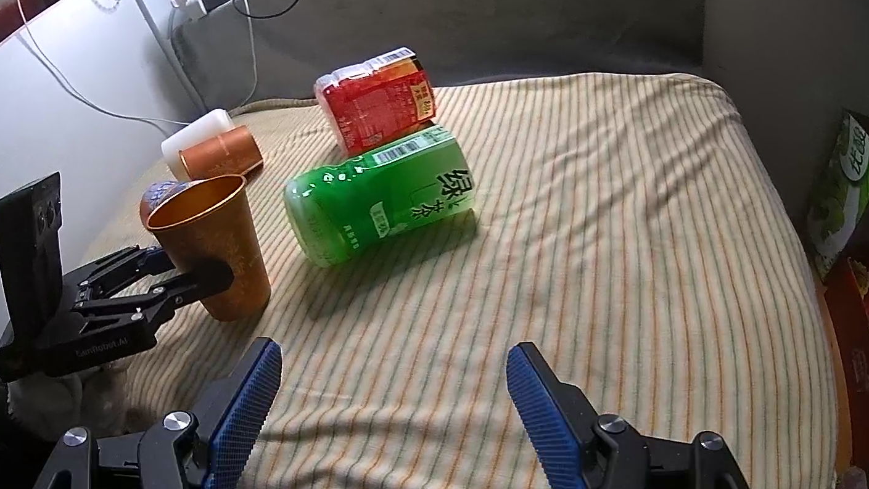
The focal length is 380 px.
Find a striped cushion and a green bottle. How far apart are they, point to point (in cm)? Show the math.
Striped cushion: pixel (630, 240), depth ≈ 20.1 cm
Green bottle: pixel (414, 181), depth ≈ 23.2 cm
Gap in the image plane ≈ 13.8 cm
Depth gap = 23.2 − 20.1 = 3.1 cm
Straight-line distance = √(gap in the image plane² + depth gap²) = √(13.8² + 3.1²) = 14.1 cm
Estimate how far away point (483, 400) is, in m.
0.17
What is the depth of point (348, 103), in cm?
30.8
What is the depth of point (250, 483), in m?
0.17
